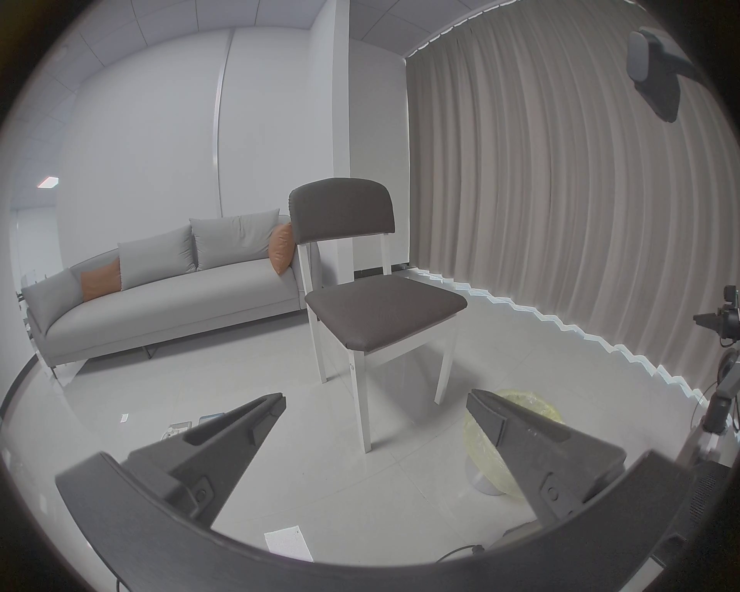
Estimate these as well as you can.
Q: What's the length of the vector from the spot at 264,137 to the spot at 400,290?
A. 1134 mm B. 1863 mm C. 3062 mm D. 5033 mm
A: B
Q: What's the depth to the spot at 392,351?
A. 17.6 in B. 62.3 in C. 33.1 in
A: A
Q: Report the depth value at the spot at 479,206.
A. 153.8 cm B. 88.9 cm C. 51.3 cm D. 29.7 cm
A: A
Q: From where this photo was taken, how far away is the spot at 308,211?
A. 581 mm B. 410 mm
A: A
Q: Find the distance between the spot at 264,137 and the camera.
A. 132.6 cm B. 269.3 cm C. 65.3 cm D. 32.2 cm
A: A
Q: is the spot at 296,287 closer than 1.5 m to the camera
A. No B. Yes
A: B
